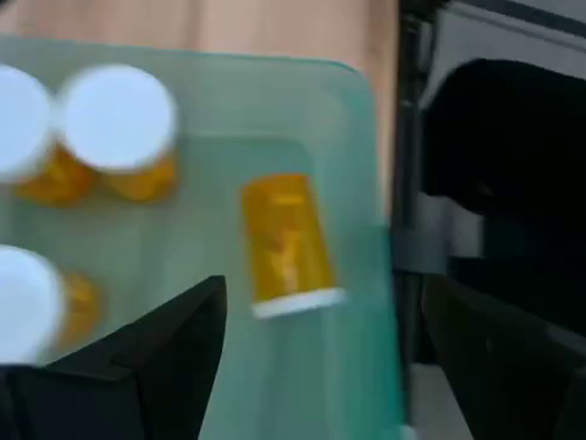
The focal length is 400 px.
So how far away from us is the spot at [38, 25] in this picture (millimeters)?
238 mm, roughly.
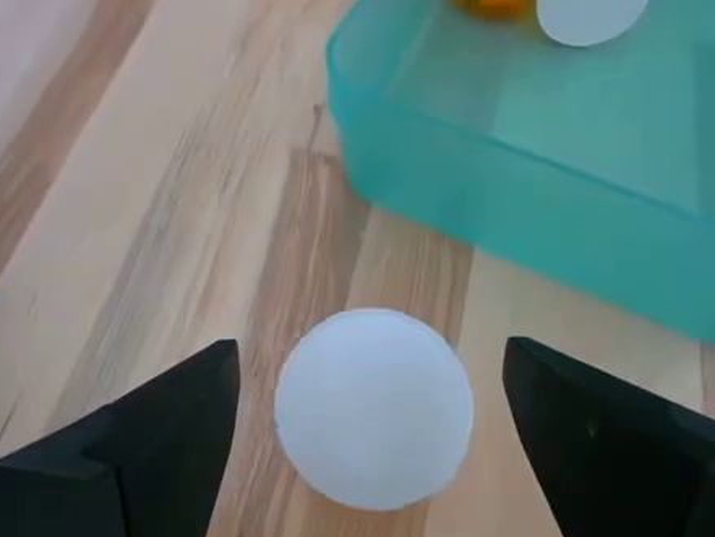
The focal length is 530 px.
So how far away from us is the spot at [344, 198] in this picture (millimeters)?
222 mm, roughly.
